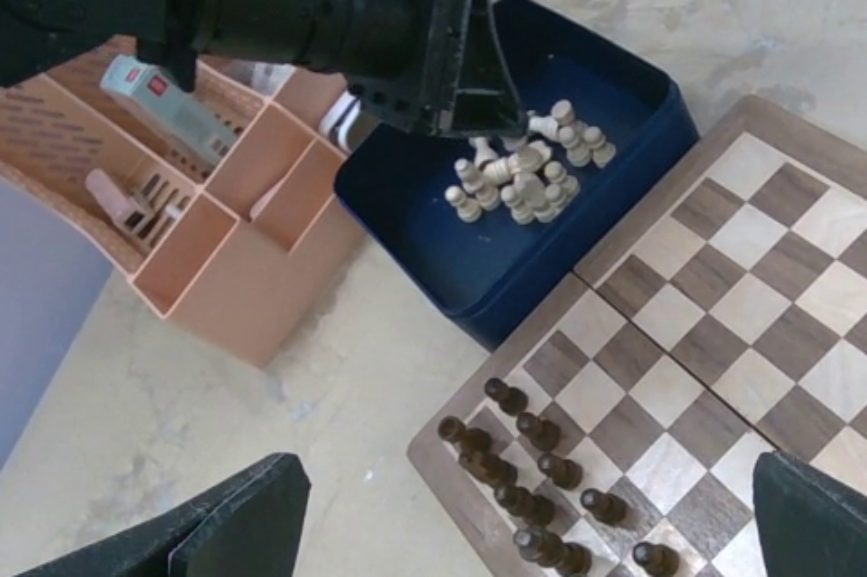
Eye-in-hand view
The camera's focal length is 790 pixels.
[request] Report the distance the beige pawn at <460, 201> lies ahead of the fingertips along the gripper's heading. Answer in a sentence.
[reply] Along the tool axis, the beige pawn at <460, 201> sits beyond the tool tip by 34.7cm.
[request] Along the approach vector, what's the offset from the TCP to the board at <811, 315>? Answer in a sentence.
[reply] The approach-axis offset between the TCP and the board at <811, 315> is 18.1cm.
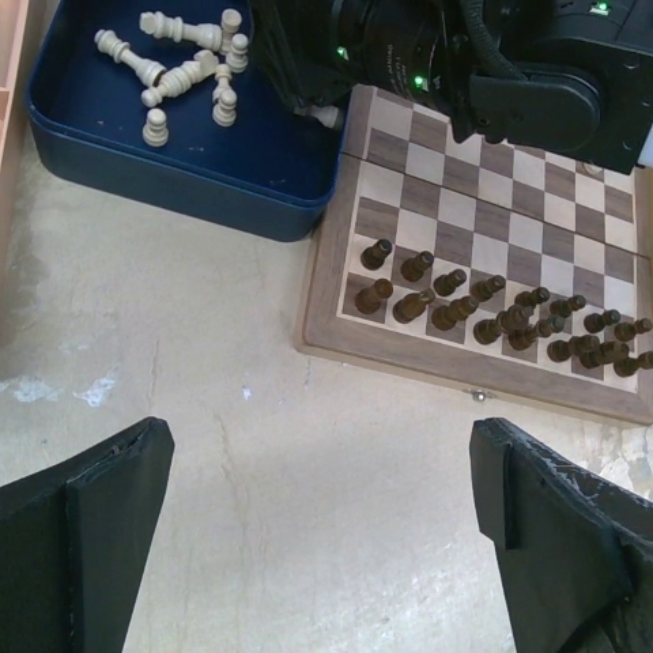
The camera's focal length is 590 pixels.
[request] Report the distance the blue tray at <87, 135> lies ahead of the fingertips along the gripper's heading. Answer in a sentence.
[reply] Along the tool axis, the blue tray sits beyond the tool tip by 22.0cm.
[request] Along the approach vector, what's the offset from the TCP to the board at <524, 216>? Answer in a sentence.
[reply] The approach-axis offset between the TCP and the board is 29.7cm.
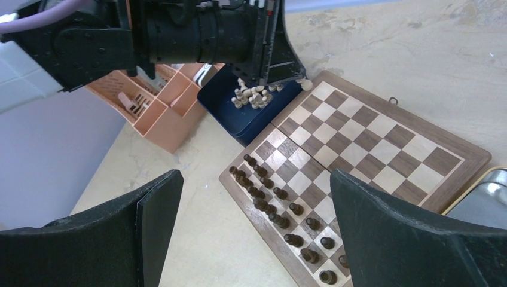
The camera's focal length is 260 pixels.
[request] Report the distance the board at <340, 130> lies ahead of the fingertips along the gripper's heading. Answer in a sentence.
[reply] Along the tool axis, the board at <340, 130> sits beyond the tool tip by 20.1cm.
